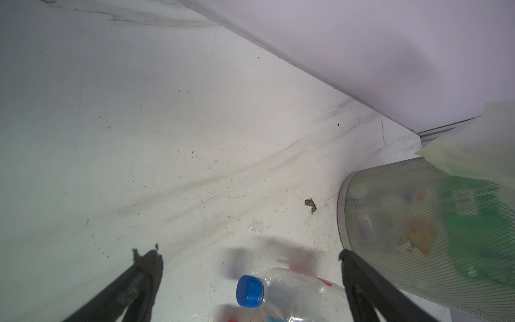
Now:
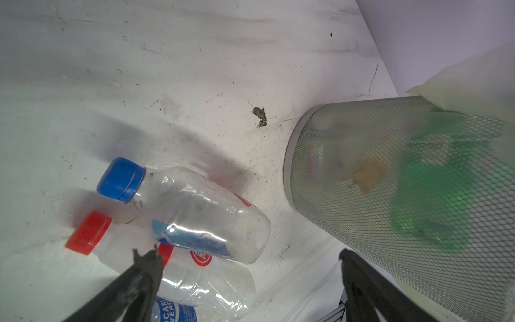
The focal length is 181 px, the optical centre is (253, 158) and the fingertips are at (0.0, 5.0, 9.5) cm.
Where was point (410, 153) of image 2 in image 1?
[448, 209]
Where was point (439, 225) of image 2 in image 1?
[499, 268]
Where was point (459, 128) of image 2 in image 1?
[475, 185]
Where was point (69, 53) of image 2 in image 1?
[207, 218]
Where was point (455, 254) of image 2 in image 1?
out of view
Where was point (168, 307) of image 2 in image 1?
out of view
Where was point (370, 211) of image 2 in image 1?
[437, 269]
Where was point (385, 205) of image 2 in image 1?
[448, 261]
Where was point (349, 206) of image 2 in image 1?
[417, 266]
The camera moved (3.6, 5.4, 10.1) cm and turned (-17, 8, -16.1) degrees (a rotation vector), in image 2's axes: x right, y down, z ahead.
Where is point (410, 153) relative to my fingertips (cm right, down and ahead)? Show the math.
Match in image 1: (448, 209)
Lens distortion: small, but non-square pixels can throw off triangulation
Estimated depth ~ 19.6 cm
Right of the camera = (x - centre x) * depth / focal length = (410 - 253) * 19.6 / 181 = 17.0 cm
Down from the camera = (y - centre y) * depth / focal length = (153 - 158) * 19.6 / 181 = -0.5 cm
Offset = (right, down, depth) - fingertips = (17.0, -0.5, 19.6) - (0.0, 5.0, 9.5) = (17.0, -5.5, 10.1) cm
Would the fingertips close on that exact spot? no
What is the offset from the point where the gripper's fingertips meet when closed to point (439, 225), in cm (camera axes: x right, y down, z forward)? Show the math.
Match in image 1: (499, 268)
Lens distortion: small, but non-square pixels can throw off triangulation
Estimated depth ~ 16.3 cm
Right of the camera ~ 16.8 cm
Down from the camera ~ 5.7 cm
Offset = (right, down, depth) - fingertips = (16.8, 5.7, 16.3) - (0.0, 5.0, 9.5) = (16.8, 0.7, 6.8) cm
Would the fingertips close on that exact spot? no
